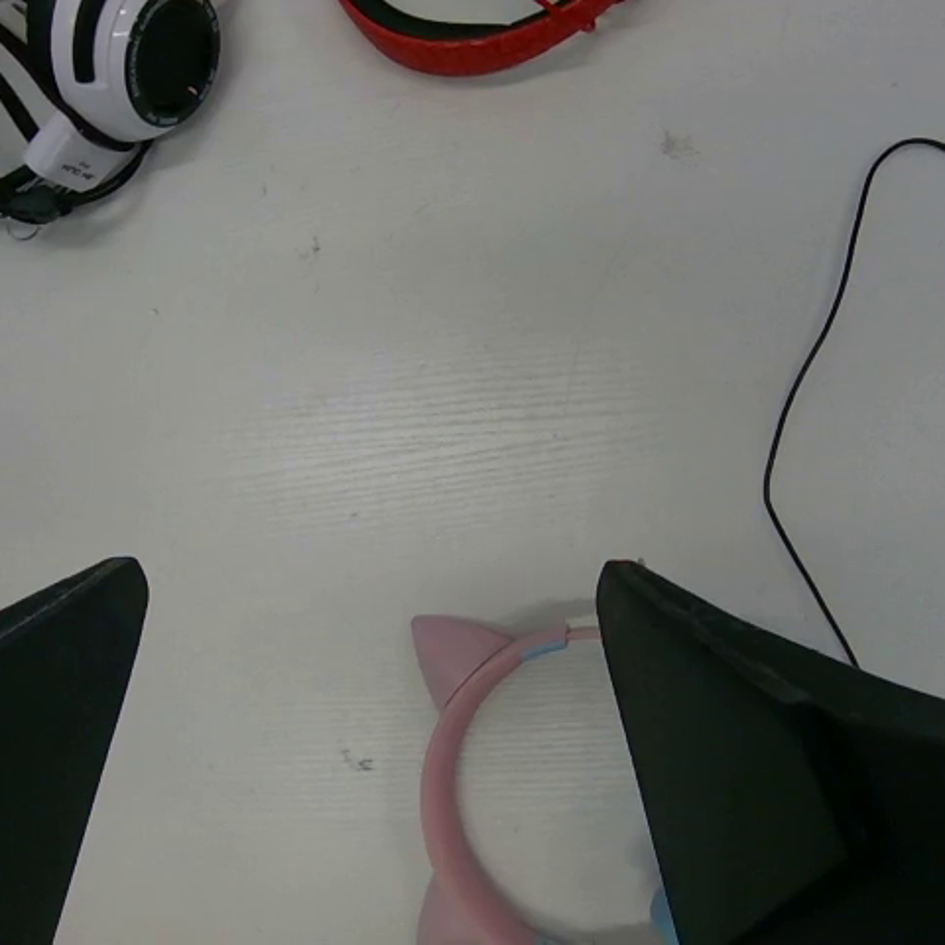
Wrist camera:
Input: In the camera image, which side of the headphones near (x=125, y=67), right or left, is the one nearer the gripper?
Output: Right.
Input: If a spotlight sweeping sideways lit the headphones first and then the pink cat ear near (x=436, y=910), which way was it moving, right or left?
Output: Right.
